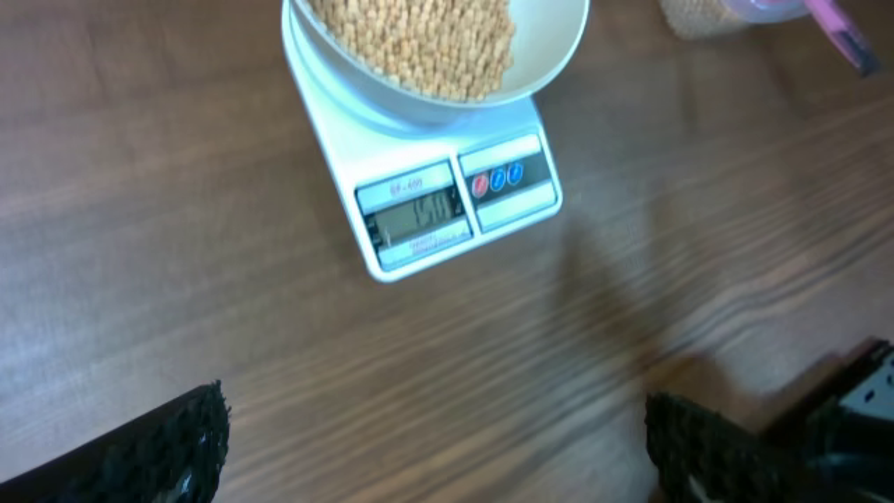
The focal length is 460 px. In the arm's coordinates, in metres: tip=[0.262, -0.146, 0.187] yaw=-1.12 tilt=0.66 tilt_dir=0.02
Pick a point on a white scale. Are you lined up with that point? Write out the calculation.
White scale: at (444, 186)
Where the gripper would land if lowered straight down: (347, 346)
Offset right in the image ≈ 0.057 m
Offset up in the image ≈ 0.104 m
Image right, in the arm's axes = (cos(yaw), sin(yaw)) = (cos(-1.12), sin(-1.12)) = (0.436, -0.900)
Image up, in the arm's axes = (-sin(yaw), cos(yaw)) = (0.900, 0.436)
Move = offset right × image right + offset up × image up = 0.057 × (0.436, -0.900) + 0.104 × (0.900, 0.436) = (0.118, -0.006) m
Goal = tip + move = (0.262, -0.146) + (0.118, -0.006) = (0.380, -0.152) m
Distance to move = √(0.118² + (-0.006)²) = 0.118 m
Lined up (within 0.02 m)? 0.118 ≥ 0.02, so no
